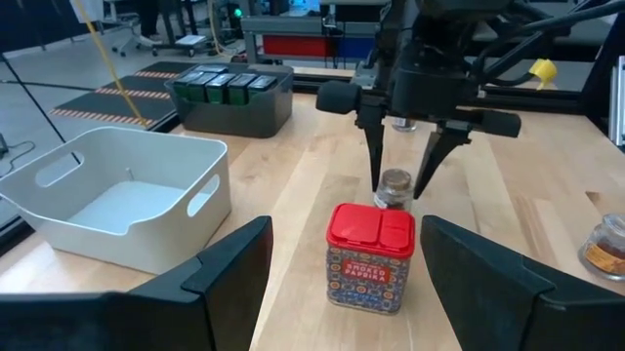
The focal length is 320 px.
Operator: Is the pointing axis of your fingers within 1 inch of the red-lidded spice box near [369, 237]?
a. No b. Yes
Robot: a. No
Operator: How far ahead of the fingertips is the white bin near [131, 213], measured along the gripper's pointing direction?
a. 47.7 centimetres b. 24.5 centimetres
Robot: b. 24.5 centimetres
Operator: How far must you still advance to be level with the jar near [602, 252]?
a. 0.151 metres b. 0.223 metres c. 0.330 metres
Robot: a. 0.151 metres
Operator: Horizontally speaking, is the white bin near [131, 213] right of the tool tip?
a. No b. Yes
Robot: a. No
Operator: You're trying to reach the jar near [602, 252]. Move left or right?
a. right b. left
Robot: a. right
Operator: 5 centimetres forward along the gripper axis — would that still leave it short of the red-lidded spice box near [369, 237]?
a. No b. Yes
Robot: b. Yes
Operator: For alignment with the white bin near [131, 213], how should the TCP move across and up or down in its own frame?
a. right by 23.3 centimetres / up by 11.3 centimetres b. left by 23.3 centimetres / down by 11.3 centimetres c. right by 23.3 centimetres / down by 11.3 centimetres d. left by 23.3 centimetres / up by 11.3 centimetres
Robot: b. left by 23.3 centimetres / down by 11.3 centimetres
